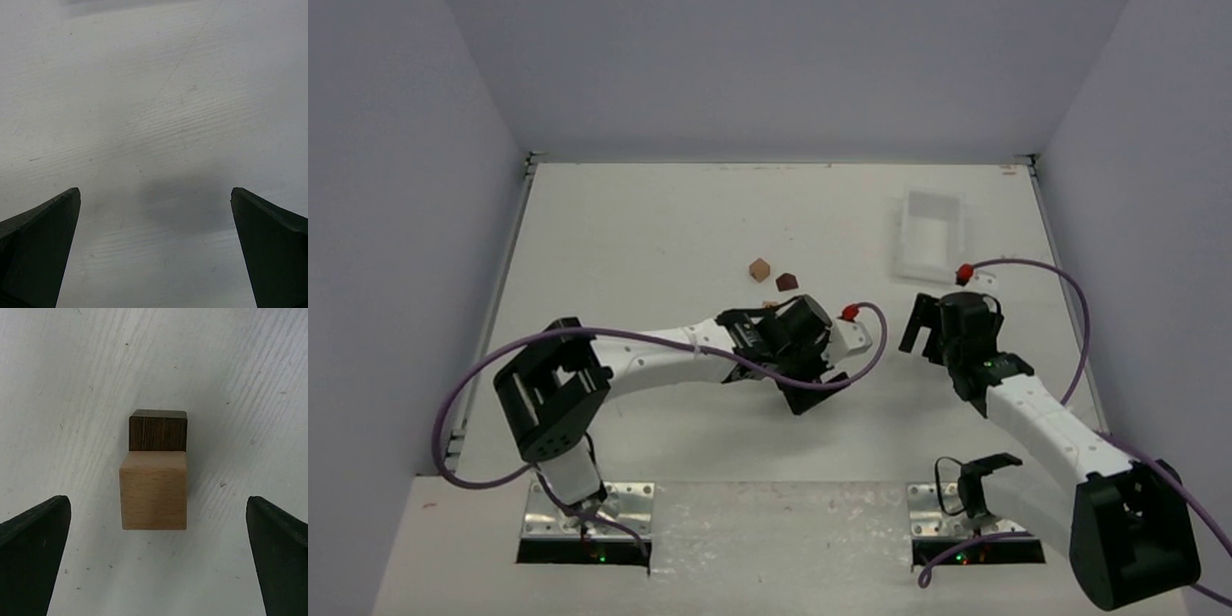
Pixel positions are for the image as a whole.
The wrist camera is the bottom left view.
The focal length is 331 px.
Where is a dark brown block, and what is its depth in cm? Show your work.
Pixel: (157, 430)
Edges: (130, 430), (186, 431)
Size in pixels = √((186 - 130)² + (431 - 430)²) = 56 px
Physical size ≈ 2.9 cm
Distance from the camera = focal length × physical size / size in pixels = 331 × 2.9 / 56 = 17.1 cm
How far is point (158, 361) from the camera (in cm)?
18.9
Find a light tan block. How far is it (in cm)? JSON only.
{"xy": [153, 490], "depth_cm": 14.9}
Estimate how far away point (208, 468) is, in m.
0.206
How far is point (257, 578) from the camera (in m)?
0.078
